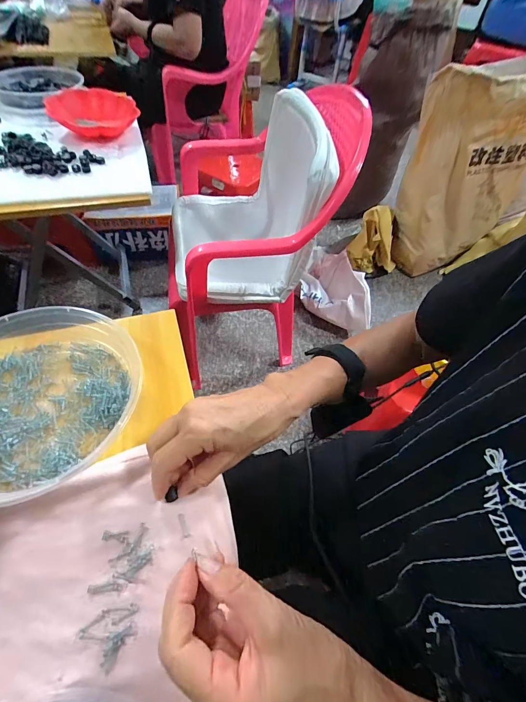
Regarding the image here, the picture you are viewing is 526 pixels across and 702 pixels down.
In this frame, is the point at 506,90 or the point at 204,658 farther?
the point at 506,90

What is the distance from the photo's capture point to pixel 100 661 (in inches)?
8.92

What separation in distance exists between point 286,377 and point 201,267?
376 millimetres

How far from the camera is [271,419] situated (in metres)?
0.275

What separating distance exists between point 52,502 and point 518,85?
1.395m

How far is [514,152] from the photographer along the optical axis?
3.301 feet

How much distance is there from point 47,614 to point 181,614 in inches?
5.28

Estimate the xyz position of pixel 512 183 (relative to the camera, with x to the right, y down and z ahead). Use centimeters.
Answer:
(86.1, -57.8, 108.9)

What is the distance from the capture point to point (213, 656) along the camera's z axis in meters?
0.178

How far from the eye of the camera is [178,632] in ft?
0.594

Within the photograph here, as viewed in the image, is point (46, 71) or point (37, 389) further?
point (46, 71)

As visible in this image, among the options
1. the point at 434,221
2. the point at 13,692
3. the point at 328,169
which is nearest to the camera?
the point at 13,692

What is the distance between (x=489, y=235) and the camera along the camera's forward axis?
3.982 ft

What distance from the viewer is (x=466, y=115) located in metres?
0.918

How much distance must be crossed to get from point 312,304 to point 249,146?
498 mm

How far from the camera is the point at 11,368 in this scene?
34.5 centimetres

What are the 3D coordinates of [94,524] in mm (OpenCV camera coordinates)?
(-147, 151, 275)

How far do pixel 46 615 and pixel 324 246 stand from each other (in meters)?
1.359

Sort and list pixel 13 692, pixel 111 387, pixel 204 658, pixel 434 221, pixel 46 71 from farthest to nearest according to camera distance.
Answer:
pixel 434 221 → pixel 46 71 → pixel 111 387 → pixel 13 692 → pixel 204 658

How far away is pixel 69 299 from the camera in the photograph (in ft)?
3.531

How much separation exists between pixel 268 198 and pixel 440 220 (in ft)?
2.205

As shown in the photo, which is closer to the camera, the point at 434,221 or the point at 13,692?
the point at 13,692

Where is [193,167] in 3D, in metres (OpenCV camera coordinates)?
(-0.240, -0.632, 1.088)
